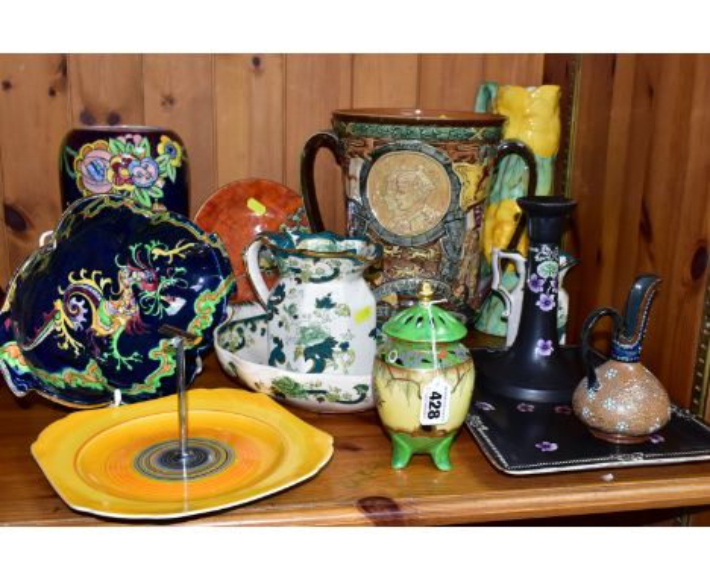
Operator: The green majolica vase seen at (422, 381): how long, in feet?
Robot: roughly 0.5 feet
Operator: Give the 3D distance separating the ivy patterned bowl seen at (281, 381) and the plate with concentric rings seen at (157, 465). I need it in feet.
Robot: roughly 0.5 feet
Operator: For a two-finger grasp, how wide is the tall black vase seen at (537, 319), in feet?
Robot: roughly 0.4 feet
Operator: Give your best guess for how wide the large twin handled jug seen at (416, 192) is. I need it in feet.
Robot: roughly 0.8 feet
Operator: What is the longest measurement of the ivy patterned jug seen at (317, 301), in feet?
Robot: roughly 0.5 feet
